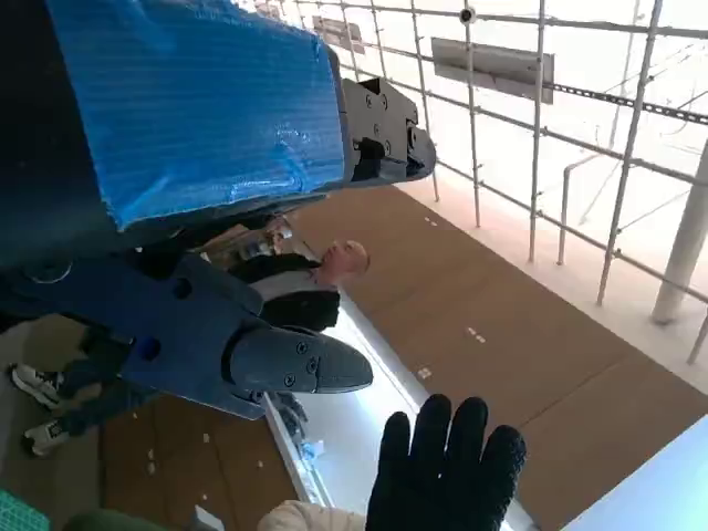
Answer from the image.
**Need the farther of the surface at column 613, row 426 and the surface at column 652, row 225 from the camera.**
The surface at column 652, row 225.

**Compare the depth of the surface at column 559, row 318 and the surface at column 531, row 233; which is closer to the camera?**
The surface at column 559, row 318.

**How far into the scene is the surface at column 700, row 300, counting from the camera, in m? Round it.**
2.2 meters.

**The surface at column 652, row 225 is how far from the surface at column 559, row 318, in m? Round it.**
1.0 meters.

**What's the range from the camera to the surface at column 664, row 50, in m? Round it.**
2.0 meters.

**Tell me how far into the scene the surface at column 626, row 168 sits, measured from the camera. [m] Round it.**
2.3 meters.

